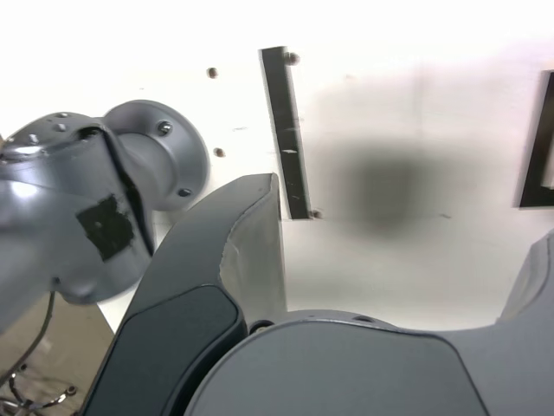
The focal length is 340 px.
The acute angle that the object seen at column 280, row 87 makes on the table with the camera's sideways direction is 80°.
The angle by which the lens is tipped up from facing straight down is 33°.
